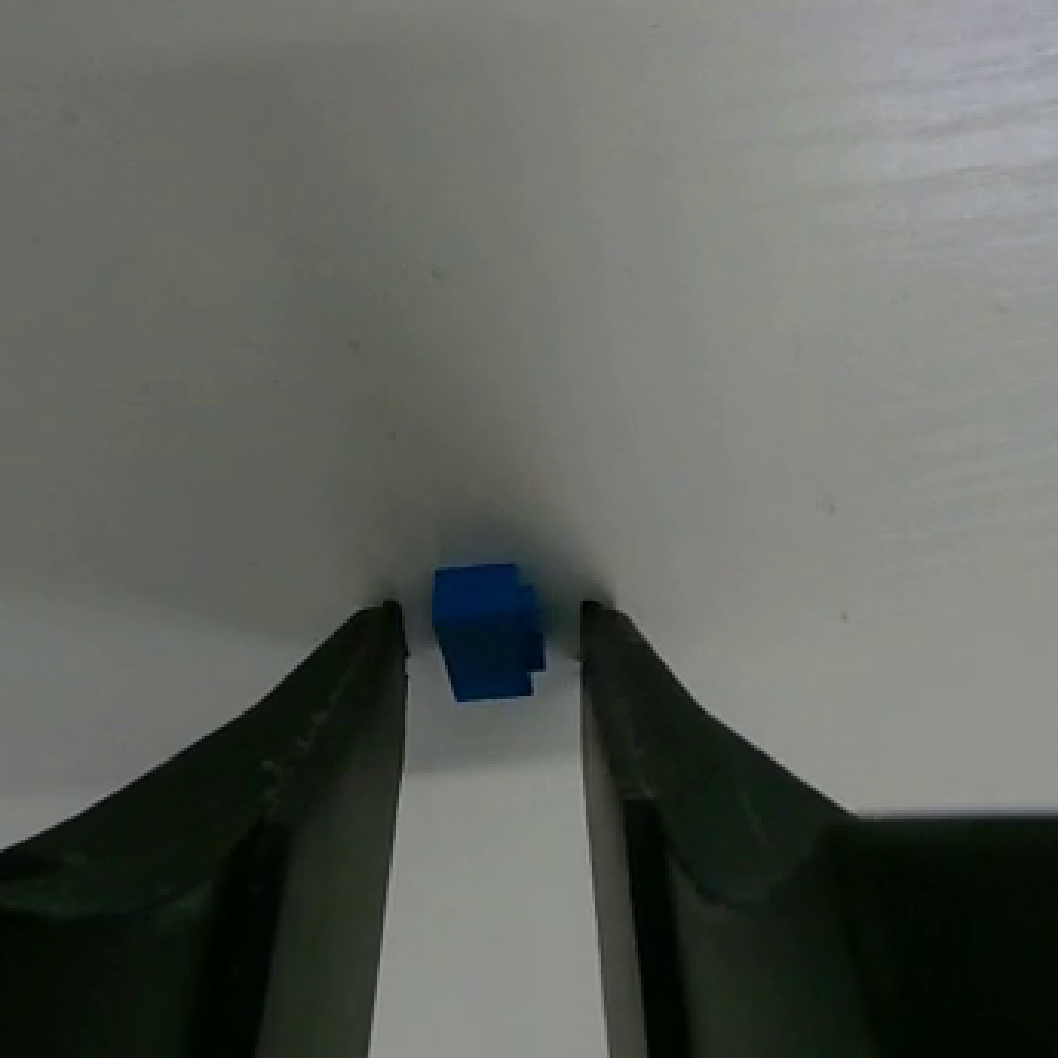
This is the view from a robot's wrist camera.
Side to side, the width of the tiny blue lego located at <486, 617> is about 0.5 in.
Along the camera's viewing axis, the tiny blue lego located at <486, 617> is 5.4 in out.
